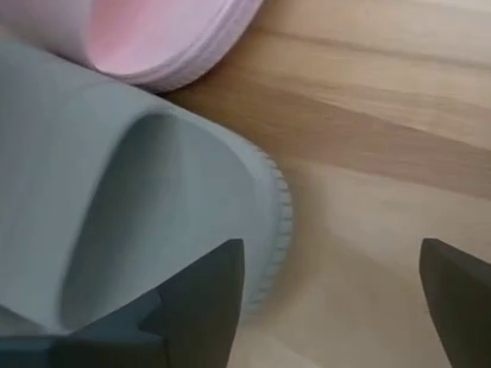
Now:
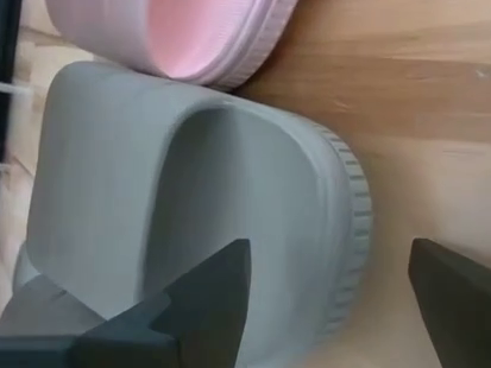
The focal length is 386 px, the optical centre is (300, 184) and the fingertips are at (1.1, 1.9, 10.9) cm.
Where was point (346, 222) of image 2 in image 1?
[275, 224]
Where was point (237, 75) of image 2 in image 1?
[171, 83]
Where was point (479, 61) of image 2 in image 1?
[376, 116]
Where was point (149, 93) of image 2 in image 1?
[95, 89]
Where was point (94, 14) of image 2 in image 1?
out of view
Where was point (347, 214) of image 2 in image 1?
[276, 218]
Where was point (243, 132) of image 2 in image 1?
[182, 139]
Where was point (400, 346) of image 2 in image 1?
[305, 322]
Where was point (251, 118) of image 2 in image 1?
[193, 128]
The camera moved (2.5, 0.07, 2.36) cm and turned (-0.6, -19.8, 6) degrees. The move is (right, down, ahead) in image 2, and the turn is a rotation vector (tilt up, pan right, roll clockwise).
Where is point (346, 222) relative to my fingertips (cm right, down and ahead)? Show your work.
In image 1: (275, 224)
Lens distortion: small
Without the rotation = (275, 224) rotated by (0.6, 19.8, -6) degrees = (415, 217)
Shift in x = 415 − 346 = 69 px
Pixels from centre = 415 − 300 = 115 px
Depth = (focal length × move right − pixels from centre × move ahead) ÷ shift = (386 × 2.5 − 115 × 2.36) ÷ 69 = (965 − 271.4) ÷ 69 = 693.6 ÷ 69 = 10.1 cm
Right of the camera = (x − centre x) × depth ÷ focal length = (346 − 300) × 10.1 ÷ 386 = 1.2 cm
Down from the camera = (y − centre y) × depth ÷ focal length = (222 − 184) × 10.1 ÷ 386 = 1.0 cm
Offset = (right, down, depth) − fingertips = (1.2, 1.0, 10.1) − (1.1, 1.9, 10.9) = (0.1, -0.9, -0.8) cm
Is that point where the fingertips would close? maybe
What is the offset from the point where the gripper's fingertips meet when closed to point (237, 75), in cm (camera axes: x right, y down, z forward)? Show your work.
In image 1: (171, 83)
Lens distortion: small
Without the rotation = (171, 83) rotated by (0.6, 19.8, -6) degrees = (299, 91)
Shift in x = 299 − 237 = 62 px
Pixels from centre = 299 − 300 = -1 px
Depth = (focal length × move right − pixels from centre × move ahead) ÷ shift = (386 × 2.5 − (-1) × 2.36) ÷ 62 = (965 − (-2.36)) ÷ 62 = 967.36 ÷ 62 = 15.6 cm
Right of the camera = (x − centre x) × depth ÷ focal length = (237 − 300) × 15.6 ÷ 386 = -2.5 cm
Down from the camera = (y − centre y) × depth ÷ focal length = (75 − 184) × 15.6 ÷ 386 = -4.4 cm
Offset = (right, down, depth) − fingertips = (-2.5, -4.4, 15.6) − (1.1, 1.9, 10.9) = (-3.6, -6.3, 4.7) cm
Is that point where the fingertips would close? no
